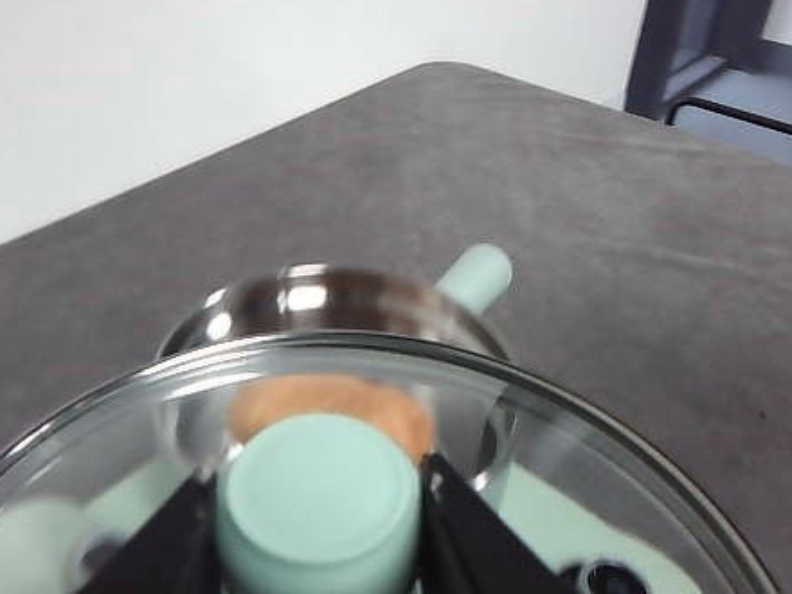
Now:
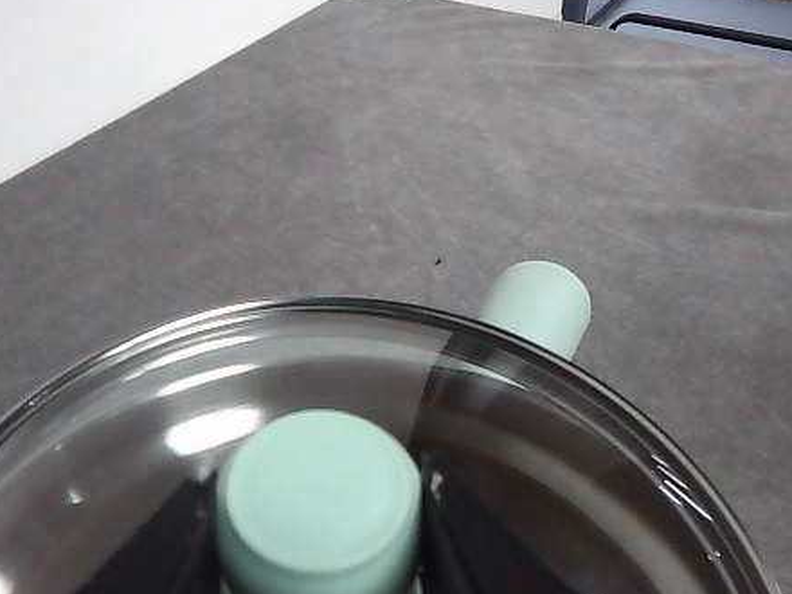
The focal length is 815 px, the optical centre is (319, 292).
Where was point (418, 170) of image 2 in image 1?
[454, 200]
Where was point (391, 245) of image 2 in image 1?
[424, 248]
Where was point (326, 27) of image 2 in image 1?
[407, 88]
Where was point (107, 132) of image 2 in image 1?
[235, 148]
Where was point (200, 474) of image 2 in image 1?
moved
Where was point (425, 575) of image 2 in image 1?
on the gripper
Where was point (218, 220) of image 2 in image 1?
[307, 217]
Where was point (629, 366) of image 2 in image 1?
[567, 340]
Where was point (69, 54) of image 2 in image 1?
[218, 91]
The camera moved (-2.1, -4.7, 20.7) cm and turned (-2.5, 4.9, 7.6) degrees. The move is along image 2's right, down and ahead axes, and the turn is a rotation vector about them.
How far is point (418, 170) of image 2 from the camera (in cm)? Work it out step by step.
In image 1: (454, 200)
Lens distortion: small
Without the rotation = (454, 200) rotated by (2.5, -4.9, -7.6) degrees = (368, 153)
Shift in x = 368 - 418 = -50 px
Pixels from centre = 368 - 319 = 49 px
Depth = (focal length · move right - pixels from centre · move ahead) / shift = (815 · (-2.1) - 49 · 20.7) / (-50) = (-1711.5 - 1014.3) / (-50) = -2725.8 / (-50) = 54.5 cm
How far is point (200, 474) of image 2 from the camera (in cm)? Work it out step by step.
In image 1: it moved, so can't triangulate
Depth ≈ 18.5 cm
